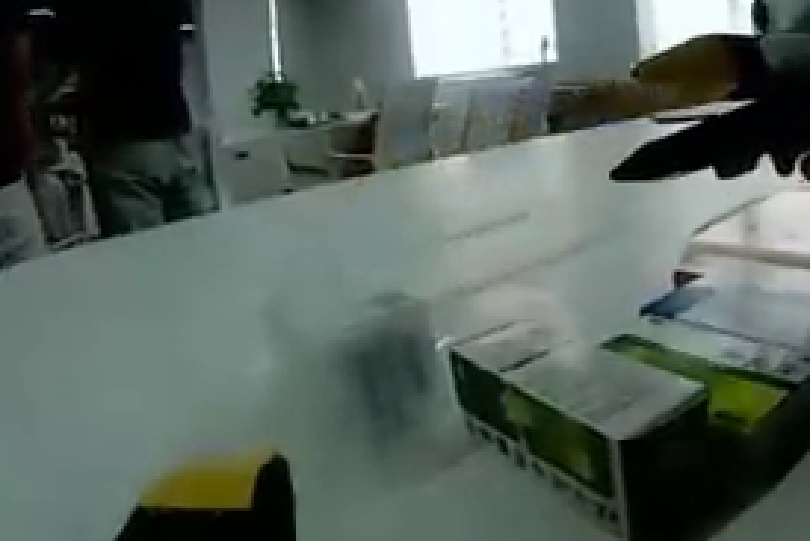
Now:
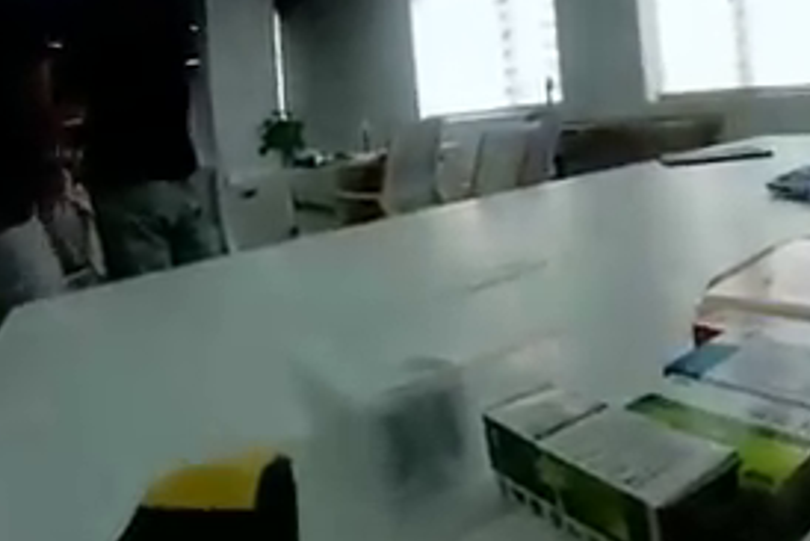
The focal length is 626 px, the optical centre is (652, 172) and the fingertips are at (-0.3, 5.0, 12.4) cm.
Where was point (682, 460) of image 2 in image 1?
[650, 395]
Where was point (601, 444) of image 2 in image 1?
[566, 378]
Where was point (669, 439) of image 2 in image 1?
[638, 374]
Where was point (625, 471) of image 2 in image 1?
[588, 404]
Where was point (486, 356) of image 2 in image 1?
[452, 292]
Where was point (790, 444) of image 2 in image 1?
[765, 385]
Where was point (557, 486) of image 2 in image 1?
[522, 423]
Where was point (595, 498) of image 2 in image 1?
[559, 434]
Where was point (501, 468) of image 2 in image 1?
[467, 405]
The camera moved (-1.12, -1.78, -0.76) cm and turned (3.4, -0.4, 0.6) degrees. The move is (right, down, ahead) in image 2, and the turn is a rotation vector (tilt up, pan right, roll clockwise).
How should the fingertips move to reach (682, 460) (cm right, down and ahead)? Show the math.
Same point in image 1: (650, 395)
Lens distortion: too large to triangulate
Estimated depth ≈ 24.2 cm
Right of the camera ≈ 1.3 cm
Down from the camera ≈ 12.1 cm
Offset = (right, down, depth) - fingertips = (1.3, 12.1, 24.2) - (-0.3, 5.0, 12.4) = (1.6, 7.1, 11.8) cm
Between the fingers? no
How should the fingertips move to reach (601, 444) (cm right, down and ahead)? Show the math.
Same point in image 1: (566, 378)
Lens distortion: large, but it has little effect on this depth
Corrected for the turn = (566, 378) rotated by (-3.4, 0.4, -0.6) degrees = (571, 421)
Shift in x = 571 - 601 = -30 px
Pixels from centre = 571 - 652 = -81 px
Depth = (focal length * move right - pixels from centre * move ahead) / shift = (626 * (-1.12) - (-81) * (-0.76)) / (-30) = (-701.12 - 61.56) / (-30) = -762.68 / (-30) = 25.4 cm
Right of the camera ≈ -2.2 cm
Down from the camera ≈ 11.9 cm
Offset = (right, down, depth) - fingertips = (-2.2, 11.9, 25.4) - (-0.3, 5.0, 12.4) = (-1.9, 6.9, 13.0) cm
Between the fingers? no
